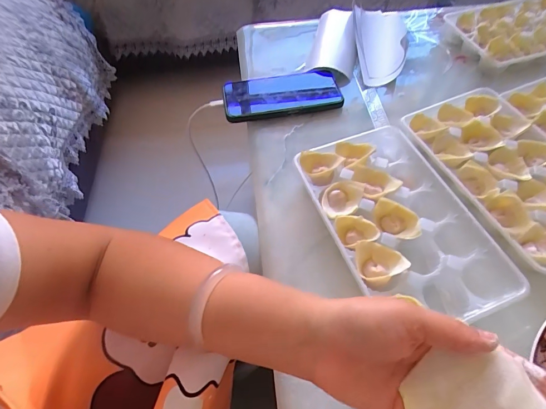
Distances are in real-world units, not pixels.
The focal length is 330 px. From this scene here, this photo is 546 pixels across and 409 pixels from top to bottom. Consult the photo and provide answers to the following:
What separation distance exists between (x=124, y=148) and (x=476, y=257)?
1.328m

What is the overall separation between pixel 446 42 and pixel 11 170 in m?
0.757

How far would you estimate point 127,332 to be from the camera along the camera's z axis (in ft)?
0.952

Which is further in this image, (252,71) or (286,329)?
(252,71)

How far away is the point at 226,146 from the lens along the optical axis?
22.19 inches

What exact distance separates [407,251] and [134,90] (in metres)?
1.295

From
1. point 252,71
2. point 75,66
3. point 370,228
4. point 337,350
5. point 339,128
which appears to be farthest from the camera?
point 75,66

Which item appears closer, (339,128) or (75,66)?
(339,128)

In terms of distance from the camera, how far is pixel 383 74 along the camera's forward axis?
0.495m

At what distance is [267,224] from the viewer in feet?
1.195

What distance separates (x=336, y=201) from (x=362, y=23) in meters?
0.367

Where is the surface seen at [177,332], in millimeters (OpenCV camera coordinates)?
(-79, 106, 273)

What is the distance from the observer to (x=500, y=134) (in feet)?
1.291

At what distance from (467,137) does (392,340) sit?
297mm

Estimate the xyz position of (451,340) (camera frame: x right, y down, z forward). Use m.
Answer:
(0.107, 0.082, 0.198)

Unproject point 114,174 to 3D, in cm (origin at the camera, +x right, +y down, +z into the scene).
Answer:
(-63.2, -11.9, 132.4)

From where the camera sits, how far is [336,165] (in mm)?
376

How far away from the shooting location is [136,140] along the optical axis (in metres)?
1.343

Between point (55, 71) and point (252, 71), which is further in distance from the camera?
point (55, 71)

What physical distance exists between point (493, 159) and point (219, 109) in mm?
355

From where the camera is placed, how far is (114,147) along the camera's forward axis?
1335 millimetres

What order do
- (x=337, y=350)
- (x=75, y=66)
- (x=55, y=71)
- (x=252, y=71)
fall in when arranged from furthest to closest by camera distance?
1. (x=75, y=66)
2. (x=55, y=71)
3. (x=252, y=71)
4. (x=337, y=350)

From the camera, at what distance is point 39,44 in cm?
74.1
